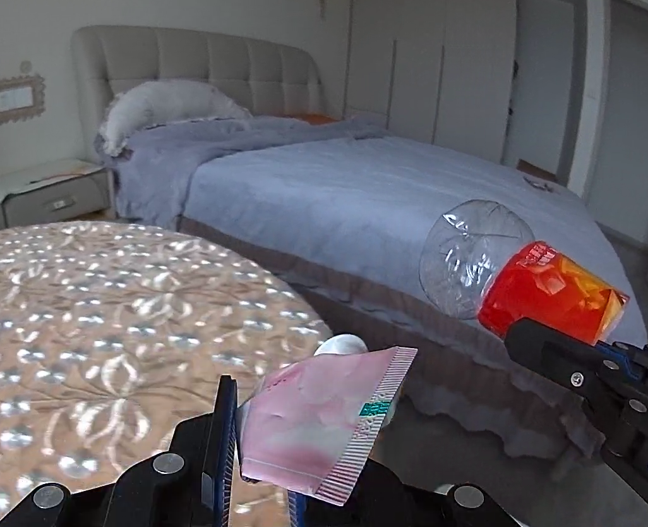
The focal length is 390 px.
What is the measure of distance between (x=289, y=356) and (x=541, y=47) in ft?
13.758

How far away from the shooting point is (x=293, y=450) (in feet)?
0.249

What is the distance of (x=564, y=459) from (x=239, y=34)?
2.564 m

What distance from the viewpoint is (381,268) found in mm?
912

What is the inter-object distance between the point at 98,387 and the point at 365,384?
25.2cm

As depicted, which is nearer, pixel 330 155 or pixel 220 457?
pixel 220 457

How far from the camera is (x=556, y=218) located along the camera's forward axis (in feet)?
3.925

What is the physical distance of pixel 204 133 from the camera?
1.456 metres

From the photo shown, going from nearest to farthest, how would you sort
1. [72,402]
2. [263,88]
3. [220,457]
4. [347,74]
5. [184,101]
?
[220,457]
[72,402]
[184,101]
[263,88]
[347,74]

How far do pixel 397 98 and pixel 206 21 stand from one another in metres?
1.911

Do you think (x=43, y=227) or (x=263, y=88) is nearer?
(x=43, y=227)

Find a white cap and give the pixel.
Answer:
[343, 345]

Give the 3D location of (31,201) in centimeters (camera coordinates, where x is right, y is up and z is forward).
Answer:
(-98.6, 24.2, 105.2)

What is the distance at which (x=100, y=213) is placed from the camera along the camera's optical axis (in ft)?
4.406

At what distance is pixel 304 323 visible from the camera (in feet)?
1.212

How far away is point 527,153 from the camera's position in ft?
11.725

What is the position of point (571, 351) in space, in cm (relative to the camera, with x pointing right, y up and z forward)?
(9.3, -2.9, 12.1)

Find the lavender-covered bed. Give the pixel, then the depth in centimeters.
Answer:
(379, 179), 119.0 centimeters

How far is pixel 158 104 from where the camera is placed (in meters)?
1.452
